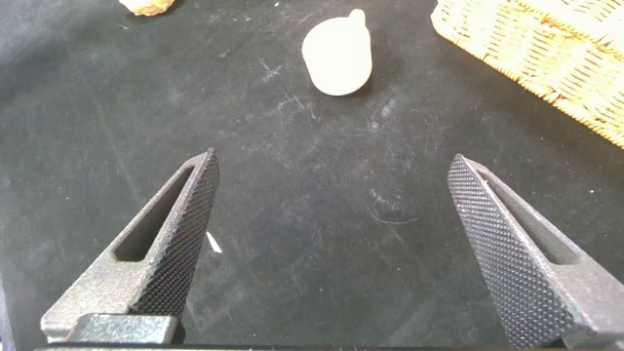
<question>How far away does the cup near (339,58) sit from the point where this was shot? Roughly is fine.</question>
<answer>10in.</answer>
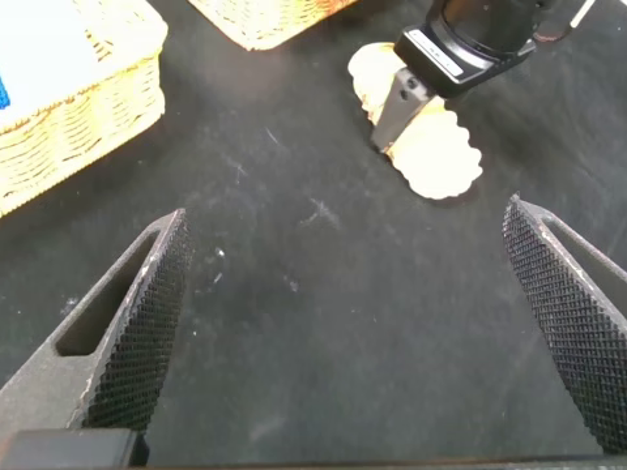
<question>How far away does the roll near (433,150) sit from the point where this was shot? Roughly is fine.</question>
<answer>12in.</answer>
